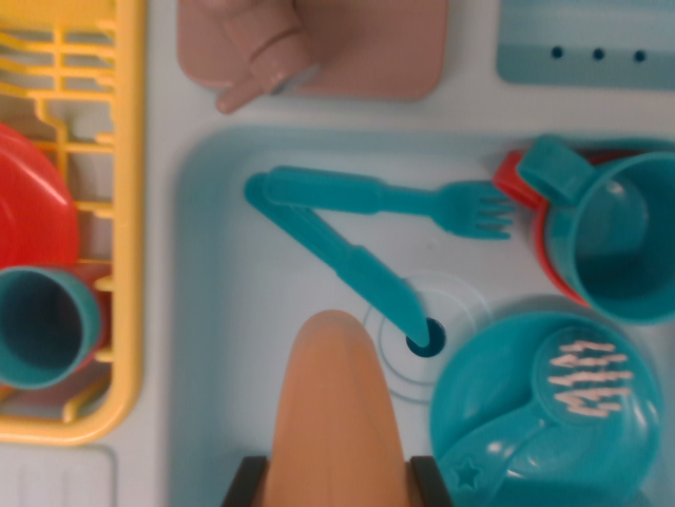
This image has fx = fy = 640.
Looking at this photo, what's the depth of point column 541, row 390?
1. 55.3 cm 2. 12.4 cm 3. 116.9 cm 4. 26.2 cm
4.
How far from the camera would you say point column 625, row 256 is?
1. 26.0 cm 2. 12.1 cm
1.
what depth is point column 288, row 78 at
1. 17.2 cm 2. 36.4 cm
1.
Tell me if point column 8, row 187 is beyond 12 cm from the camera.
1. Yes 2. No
1.
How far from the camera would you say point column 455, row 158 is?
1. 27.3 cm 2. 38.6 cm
1.
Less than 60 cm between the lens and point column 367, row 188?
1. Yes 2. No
1.
